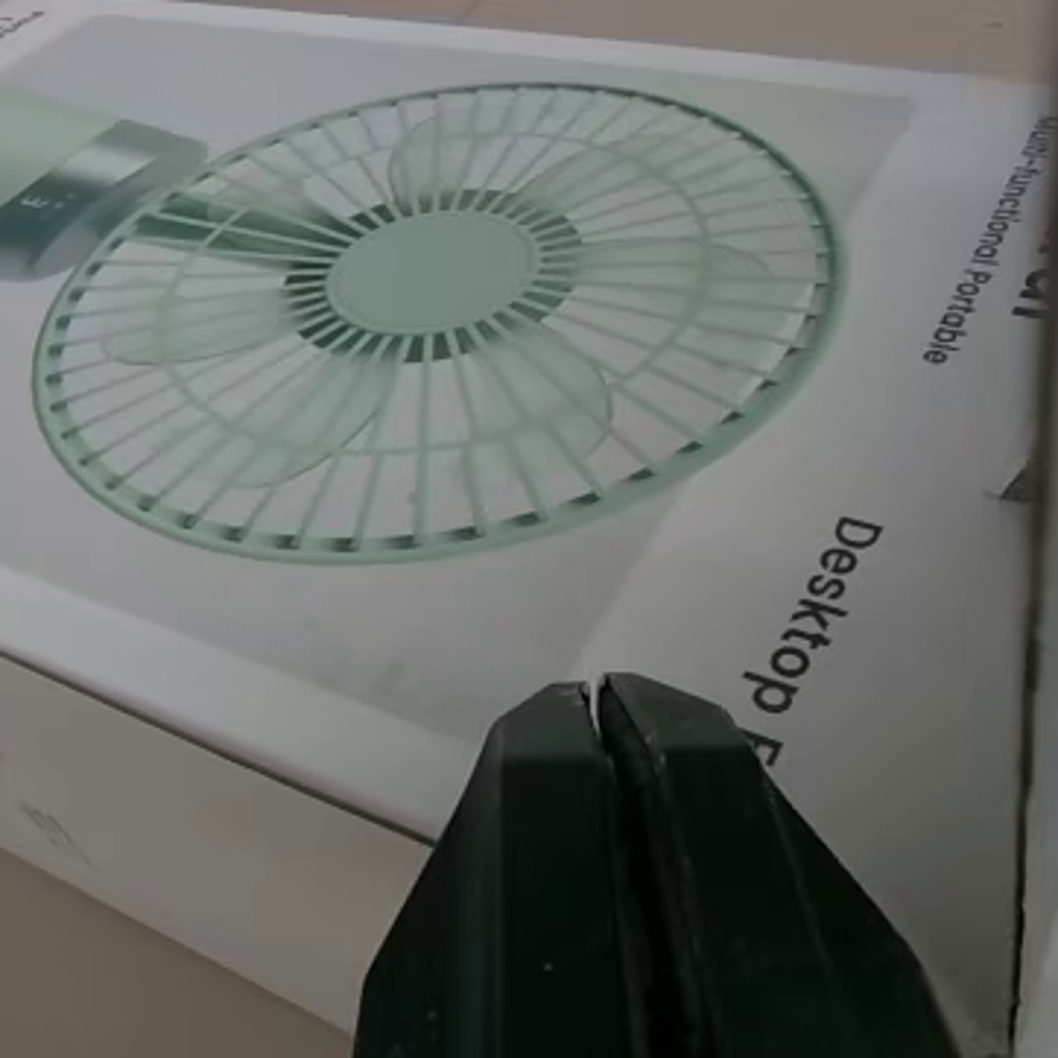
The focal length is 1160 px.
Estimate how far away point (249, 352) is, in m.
0.142
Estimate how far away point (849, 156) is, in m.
0.156
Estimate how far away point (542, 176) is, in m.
0.161
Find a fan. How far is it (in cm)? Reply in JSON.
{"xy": [439, 322], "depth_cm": 14.2}
